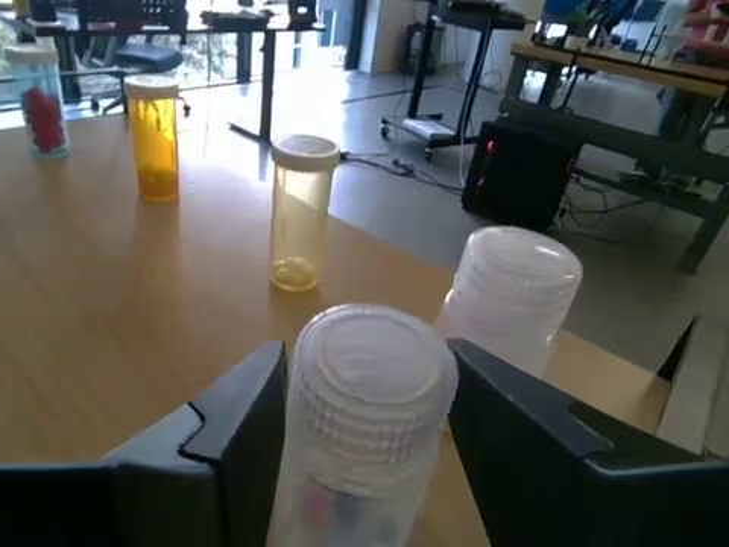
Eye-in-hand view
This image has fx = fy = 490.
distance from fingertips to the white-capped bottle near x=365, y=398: 0.024 m
